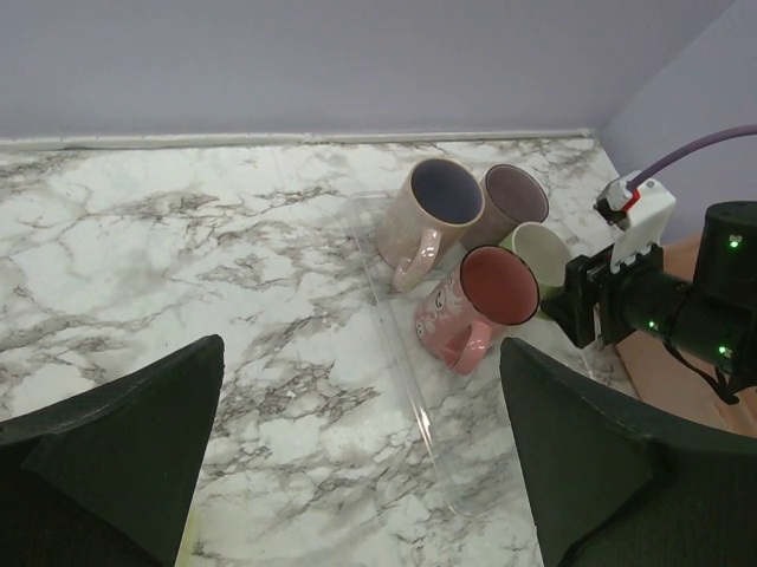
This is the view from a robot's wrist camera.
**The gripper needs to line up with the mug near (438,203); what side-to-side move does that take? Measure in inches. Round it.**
Looks like 3 inches right.

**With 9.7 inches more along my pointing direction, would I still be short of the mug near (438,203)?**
yes

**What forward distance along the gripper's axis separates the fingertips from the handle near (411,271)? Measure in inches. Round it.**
9 inches forward.

